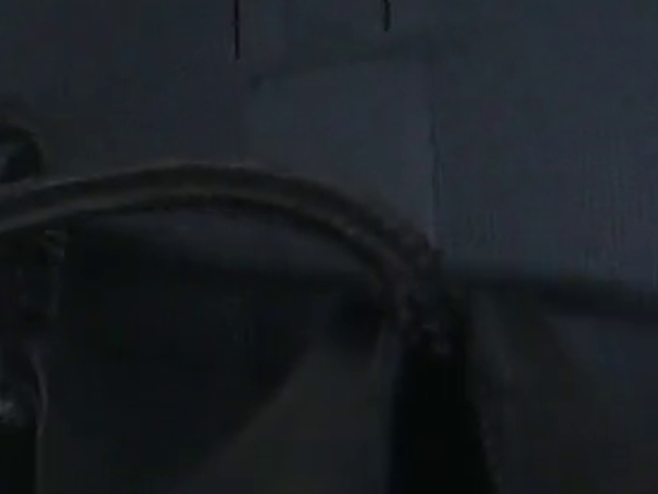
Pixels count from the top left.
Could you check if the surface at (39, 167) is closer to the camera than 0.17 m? No.
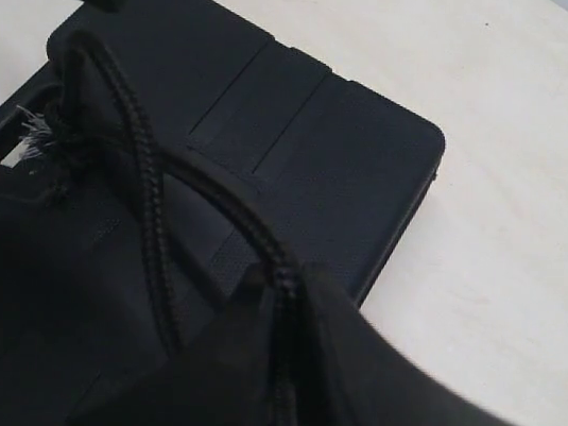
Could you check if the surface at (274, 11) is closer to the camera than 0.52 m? Yes.
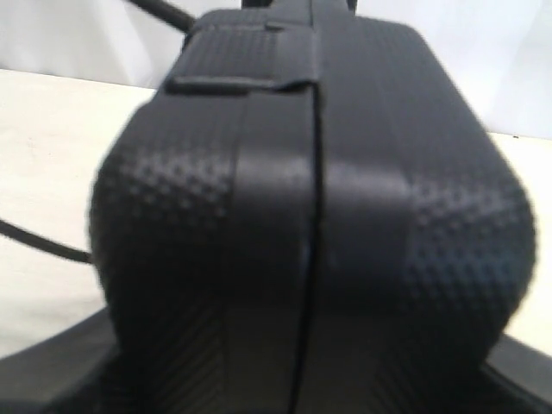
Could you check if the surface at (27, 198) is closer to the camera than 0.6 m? Yes.
